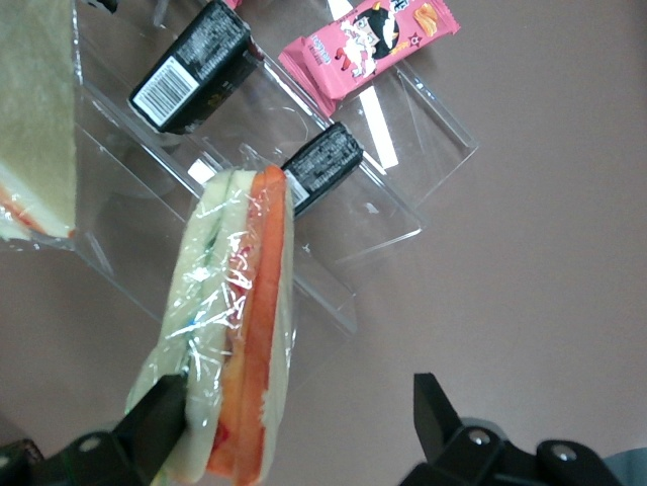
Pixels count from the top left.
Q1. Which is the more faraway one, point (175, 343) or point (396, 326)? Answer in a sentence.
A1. Of point (175, 343) and point (396, 326), the more distant from the viewpoint is point (396, 326).

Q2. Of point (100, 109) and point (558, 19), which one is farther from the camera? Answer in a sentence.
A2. Checking point (558, 19) against point (100, 109), the farther from the camera turns out to be point (558, 19).

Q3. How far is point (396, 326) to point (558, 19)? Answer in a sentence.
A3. From point (396, 326) to point (558, 19) it is 0.317 m.

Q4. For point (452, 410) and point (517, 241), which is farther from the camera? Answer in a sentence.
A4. Given point (452, 410) and point (517, 241), the farther one from the lens is point (517, 241).

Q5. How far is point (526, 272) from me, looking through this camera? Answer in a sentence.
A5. The z-distance from the camera to point (526, 272) is 0.389 m.

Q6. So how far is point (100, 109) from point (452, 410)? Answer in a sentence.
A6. Between point (100, 109) and point (452, 410), the distance is 0.219 m.

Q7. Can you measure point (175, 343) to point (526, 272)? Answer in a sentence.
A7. Going straight from point (175, 343) to point (526, 272) covers 0.351 m.

